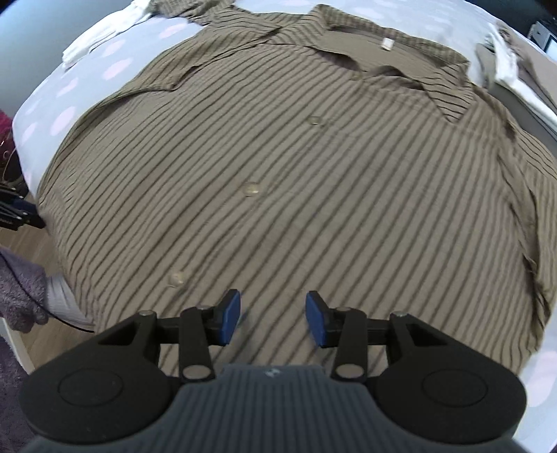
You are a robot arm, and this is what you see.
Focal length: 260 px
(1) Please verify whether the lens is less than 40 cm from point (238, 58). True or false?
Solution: True
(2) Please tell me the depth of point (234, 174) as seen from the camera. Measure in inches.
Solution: I'd estimate 9.3 in.
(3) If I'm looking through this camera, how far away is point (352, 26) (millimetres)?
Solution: Roughly 330 mm from the viewpoint.
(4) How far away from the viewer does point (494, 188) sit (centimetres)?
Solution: I'd estimate 20.9 cm.
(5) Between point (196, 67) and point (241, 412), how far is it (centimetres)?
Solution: Roughly 40.6 cm.
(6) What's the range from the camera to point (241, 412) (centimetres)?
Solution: 4.2 cm from the camera.
